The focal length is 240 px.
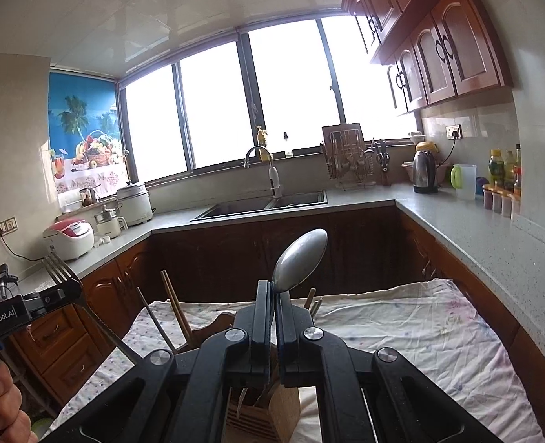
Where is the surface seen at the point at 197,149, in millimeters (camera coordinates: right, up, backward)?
(-661, 637, -2004)

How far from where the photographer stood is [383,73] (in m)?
1.447

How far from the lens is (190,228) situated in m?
1.341

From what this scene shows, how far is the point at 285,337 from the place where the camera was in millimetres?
79

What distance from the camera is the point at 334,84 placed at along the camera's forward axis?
5.371ft

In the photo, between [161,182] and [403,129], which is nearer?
[403,129]

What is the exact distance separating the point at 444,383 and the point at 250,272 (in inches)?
47.10

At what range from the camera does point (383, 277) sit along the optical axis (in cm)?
121.4

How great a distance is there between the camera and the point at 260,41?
5.368ft

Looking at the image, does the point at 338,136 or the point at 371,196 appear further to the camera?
the point at 338,136

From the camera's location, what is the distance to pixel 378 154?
1409 millimetres

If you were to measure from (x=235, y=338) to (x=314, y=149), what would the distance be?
1.787m

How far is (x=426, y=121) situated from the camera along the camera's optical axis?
1.510m

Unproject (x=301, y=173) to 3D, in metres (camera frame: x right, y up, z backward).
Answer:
(0.207, 0.341, -1.697)

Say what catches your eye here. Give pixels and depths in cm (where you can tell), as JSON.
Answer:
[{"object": "metal spoon", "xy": [300, 259], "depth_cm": 11.1}, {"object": "wooden utensil holder", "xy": [264, 410], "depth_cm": 18.1}, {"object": "grey counter", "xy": [480, 237]}]

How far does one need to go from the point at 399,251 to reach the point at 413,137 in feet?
3.164

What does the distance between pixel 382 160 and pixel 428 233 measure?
2.647 ft

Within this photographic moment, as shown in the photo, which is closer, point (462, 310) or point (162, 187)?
point (462, 310)
